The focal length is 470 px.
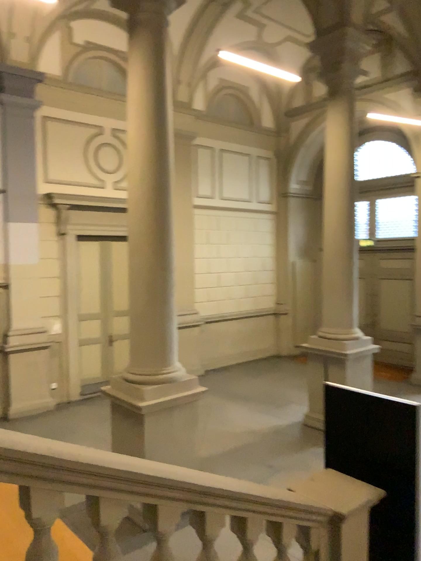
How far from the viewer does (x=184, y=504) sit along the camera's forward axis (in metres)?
2.12

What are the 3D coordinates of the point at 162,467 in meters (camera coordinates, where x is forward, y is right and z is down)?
(2.05, -0.21, 0.82)

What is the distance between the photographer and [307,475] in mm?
3271

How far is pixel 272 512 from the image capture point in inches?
96.7

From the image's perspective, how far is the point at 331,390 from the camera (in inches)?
139

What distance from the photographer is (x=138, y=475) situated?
1907mm

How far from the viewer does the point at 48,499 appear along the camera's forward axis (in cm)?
173

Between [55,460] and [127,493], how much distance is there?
383 millimetres

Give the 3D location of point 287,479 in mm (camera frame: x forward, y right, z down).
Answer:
(3217, 520, 1380)

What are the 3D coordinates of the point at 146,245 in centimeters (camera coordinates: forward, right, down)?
(497, -68, -35)

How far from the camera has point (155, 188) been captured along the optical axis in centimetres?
498

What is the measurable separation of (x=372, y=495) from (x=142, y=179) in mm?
3608

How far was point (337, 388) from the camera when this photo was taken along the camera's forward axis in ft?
11.4

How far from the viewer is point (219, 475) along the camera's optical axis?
239cm
